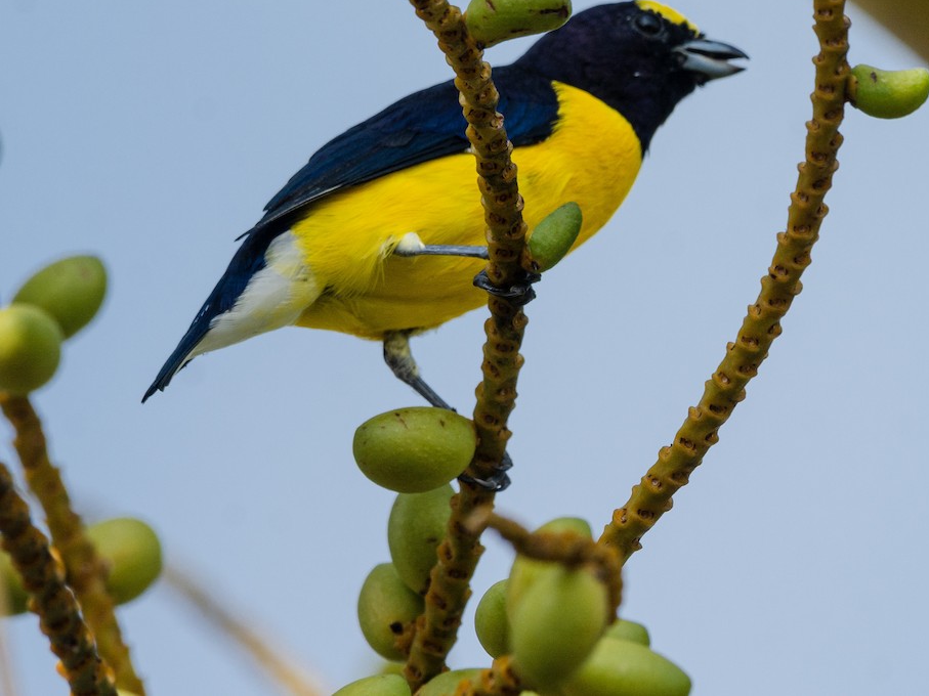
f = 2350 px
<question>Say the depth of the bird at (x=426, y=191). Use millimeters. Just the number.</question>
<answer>337</answer>
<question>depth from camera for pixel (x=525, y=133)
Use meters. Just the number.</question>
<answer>0.36</answer>
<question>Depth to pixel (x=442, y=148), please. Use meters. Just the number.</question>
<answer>0.34</answer>
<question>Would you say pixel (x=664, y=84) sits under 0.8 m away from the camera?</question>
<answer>Yes</answer>
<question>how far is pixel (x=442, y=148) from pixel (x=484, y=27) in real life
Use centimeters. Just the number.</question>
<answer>11</answer>
